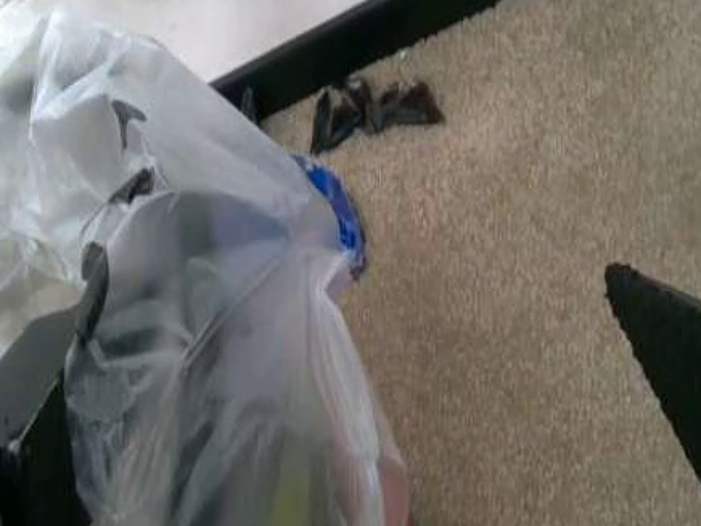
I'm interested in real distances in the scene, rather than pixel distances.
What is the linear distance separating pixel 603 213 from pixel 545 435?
127 millimetres

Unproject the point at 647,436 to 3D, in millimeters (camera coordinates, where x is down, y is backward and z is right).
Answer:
(76, -308, 172)

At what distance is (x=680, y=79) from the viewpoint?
1.278 ft

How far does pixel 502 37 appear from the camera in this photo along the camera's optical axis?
0.47m

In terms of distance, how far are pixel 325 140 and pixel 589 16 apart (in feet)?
0.79

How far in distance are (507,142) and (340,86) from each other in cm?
17.5

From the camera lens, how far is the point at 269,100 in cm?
53.0

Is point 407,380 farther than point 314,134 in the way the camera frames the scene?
No

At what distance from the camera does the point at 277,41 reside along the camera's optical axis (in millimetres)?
496

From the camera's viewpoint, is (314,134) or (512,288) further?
(314,134)

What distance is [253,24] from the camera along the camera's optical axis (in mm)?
483

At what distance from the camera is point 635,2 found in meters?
0.43

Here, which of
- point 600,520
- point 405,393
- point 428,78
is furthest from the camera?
point 428,78

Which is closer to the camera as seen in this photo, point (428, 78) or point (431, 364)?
point (431, 364)

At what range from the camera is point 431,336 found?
38.3 cm

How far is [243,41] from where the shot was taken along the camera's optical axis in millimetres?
492

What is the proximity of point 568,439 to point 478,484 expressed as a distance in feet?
0.19

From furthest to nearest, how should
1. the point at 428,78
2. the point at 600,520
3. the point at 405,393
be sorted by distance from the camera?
the point at 428,78 > the point at 405,393 > the point at 600,520

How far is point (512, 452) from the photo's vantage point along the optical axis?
0.33 meters

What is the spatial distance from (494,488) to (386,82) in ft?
0.96

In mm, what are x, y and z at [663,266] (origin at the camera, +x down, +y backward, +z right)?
(2, -342, 200)

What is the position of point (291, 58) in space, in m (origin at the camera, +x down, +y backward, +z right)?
(-0.147, -0.504, -0.058)

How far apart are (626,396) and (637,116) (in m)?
0.16
